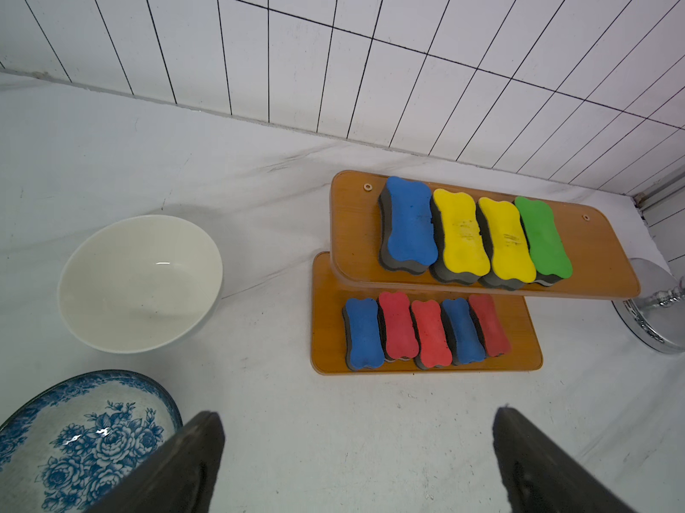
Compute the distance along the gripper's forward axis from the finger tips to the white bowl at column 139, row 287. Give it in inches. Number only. 7.2
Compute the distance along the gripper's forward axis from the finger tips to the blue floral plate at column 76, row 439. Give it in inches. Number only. 3.0
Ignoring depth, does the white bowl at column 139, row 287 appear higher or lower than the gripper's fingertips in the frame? higher
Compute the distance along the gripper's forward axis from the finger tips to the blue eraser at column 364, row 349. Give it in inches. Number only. 6.2
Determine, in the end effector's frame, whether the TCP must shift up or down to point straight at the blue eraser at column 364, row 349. down
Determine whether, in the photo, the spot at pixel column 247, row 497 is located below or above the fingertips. below
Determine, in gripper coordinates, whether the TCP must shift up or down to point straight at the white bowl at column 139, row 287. down
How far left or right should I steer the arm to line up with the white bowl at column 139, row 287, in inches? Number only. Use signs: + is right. -8.3
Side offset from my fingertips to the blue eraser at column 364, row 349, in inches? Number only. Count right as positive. 0.6
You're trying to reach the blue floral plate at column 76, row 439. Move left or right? left
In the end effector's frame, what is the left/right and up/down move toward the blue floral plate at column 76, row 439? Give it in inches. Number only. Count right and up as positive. (-8.3, -5.1)
